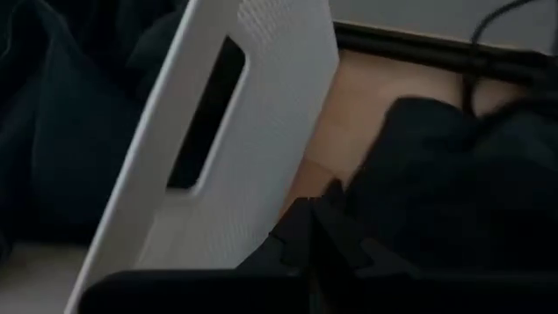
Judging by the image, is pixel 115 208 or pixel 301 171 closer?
pixel 115 208

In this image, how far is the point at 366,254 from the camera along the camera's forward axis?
6.2cm

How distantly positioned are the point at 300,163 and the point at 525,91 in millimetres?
206

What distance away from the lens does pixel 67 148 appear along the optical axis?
23.0 centimetres

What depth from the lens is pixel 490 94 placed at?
0.249 metres

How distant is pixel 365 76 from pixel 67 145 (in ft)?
0.923

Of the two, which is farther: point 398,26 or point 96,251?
point 398,26

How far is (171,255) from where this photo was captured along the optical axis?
137 millimetres

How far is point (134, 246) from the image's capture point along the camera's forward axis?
114 millimetres

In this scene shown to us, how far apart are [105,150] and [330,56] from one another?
0.209m

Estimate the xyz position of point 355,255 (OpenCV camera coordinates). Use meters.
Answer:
(0.017, 0.022, 0.062)

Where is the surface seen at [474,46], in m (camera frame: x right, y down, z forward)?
(0.173, -0.098, 0.250)

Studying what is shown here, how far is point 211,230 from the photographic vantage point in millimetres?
163

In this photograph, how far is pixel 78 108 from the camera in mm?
238

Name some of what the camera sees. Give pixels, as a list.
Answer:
- black garment [455,174]

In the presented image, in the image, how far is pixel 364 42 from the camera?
0.281 meters

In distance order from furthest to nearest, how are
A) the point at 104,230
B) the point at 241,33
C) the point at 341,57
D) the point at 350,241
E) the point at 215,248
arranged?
the point at 341,57, the point at 215,248, the point at 241,33, the point at 104,230, the point at 350,241

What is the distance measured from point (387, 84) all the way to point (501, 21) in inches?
4.21
